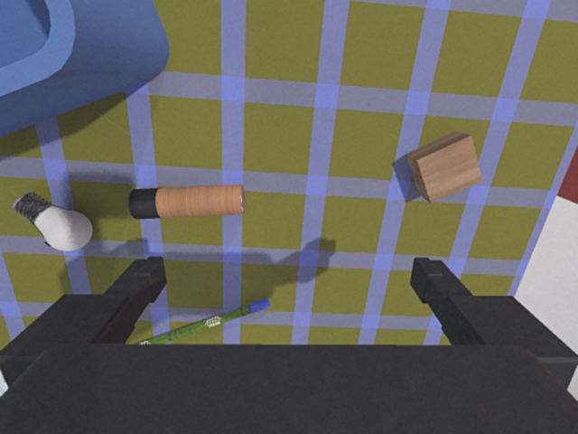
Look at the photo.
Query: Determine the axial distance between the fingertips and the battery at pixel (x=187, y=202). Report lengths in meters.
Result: Close to 0.050 m.
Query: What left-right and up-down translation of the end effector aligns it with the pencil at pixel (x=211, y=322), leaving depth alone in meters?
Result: 0.056 m left and 0.081 m down in the tool frame.
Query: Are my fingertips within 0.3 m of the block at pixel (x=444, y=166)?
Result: Yes
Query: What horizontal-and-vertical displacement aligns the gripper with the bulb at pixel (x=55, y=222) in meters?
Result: Jog 0.133 m left and 0.005 m up.
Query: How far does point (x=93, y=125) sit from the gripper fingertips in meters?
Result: I estimate 0.141 m.
